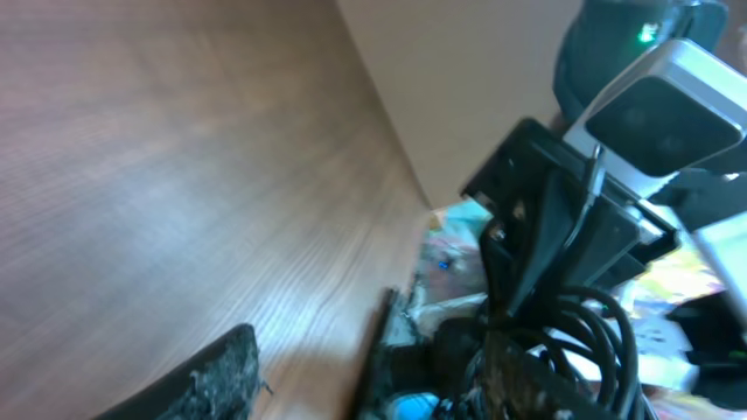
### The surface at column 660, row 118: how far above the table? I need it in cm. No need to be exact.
approximately 33 cm

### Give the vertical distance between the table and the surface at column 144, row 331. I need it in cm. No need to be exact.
approximately 0 cm

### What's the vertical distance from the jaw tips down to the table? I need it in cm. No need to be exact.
approximately 23 cm

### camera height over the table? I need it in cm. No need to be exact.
approximately 29 cm

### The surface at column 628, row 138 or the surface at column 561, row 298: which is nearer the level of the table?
the surface at column 561, row 298

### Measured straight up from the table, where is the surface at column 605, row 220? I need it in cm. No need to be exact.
approximately 30 cm

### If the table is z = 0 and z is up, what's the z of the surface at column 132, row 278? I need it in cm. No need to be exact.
approximately 0 cm

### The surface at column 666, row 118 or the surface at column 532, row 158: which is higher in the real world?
the surface at column 666, row 118

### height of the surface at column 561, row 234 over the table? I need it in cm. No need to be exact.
approximately 28 cm

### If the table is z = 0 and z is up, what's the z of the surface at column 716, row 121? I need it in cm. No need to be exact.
approximately 34 cm

